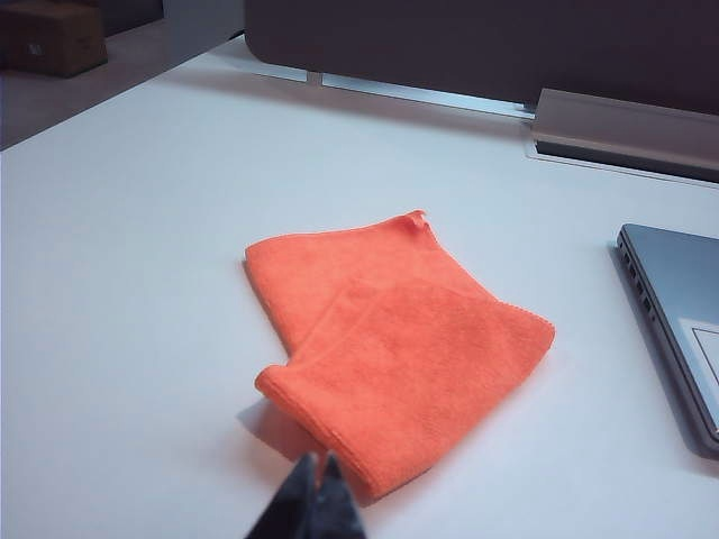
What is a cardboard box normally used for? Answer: It is used for storing or shipping things.
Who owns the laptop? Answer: Can't tell from the photo
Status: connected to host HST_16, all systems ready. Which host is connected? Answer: HST_16
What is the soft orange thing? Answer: A folded cloth
Where along the depth axis is the thin silver-grey closed laptop at 679,316, counting from the camera? Reply in plain English. Answer: It's roughly 34.2 cm from the lens.
